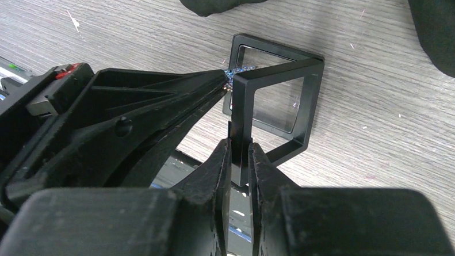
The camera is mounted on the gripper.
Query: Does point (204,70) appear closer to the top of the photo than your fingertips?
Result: yes
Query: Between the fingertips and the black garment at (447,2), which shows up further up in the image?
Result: the black garment at (447,2)
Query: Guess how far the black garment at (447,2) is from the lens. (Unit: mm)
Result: 106 millimeters
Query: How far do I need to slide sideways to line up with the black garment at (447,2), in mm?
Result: right 90 millimeters
